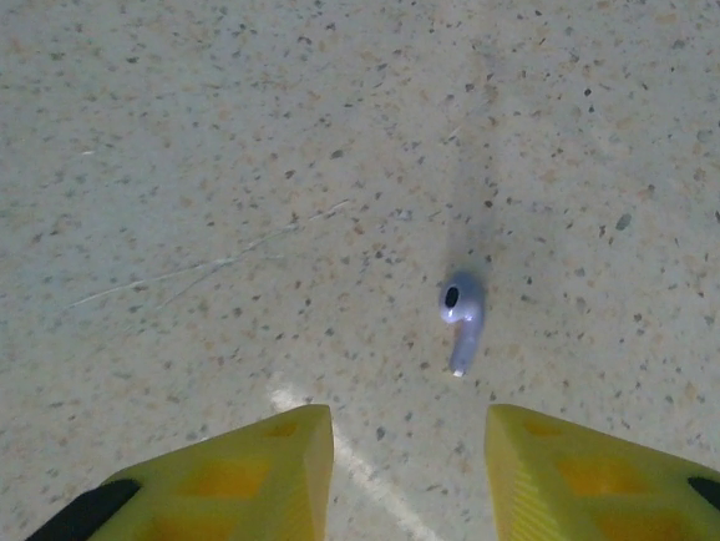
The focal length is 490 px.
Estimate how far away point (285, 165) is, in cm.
17.3
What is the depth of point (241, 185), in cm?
17.7
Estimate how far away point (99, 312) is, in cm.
19.1
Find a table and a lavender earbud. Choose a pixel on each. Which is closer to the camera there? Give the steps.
Table: at (187, 130), depth ≈ 18.1 cm
Lavender earbud: at (460, 317), depth ≈ 15.0 cm
Depths: 15.0 < 18.1
Closer to the camera: lavender earbud
